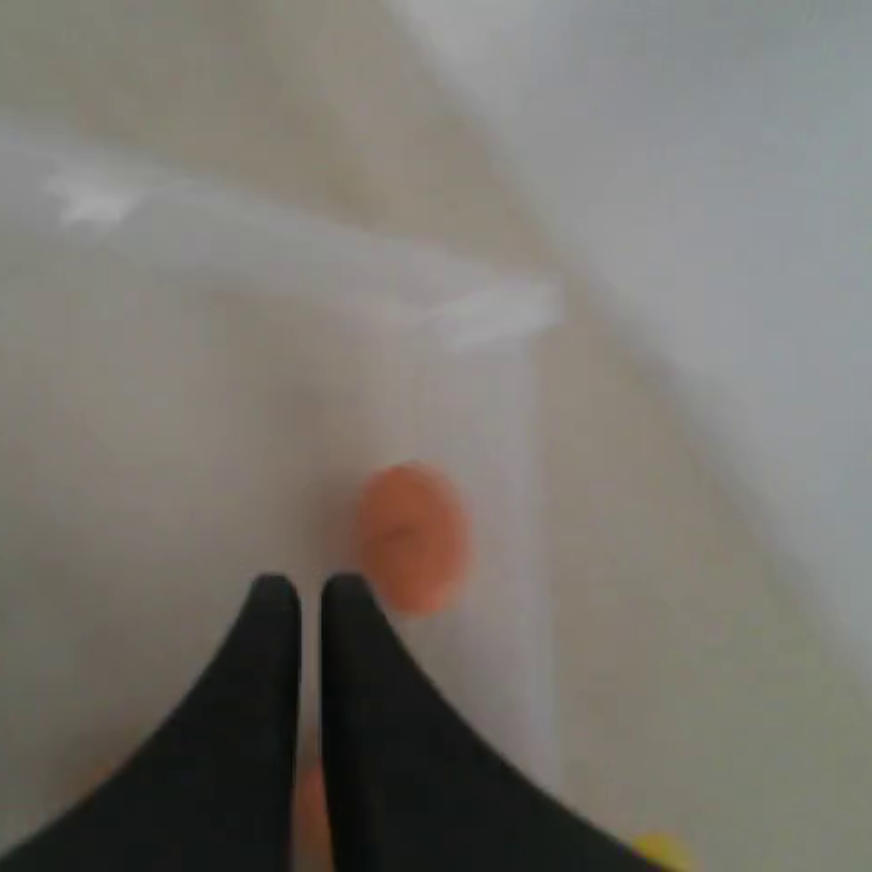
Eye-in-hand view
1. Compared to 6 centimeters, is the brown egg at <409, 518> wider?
No
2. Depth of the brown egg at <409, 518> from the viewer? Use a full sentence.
Measured from the camera, the brown egg at <409, 518> is 31.8 centimeters away.
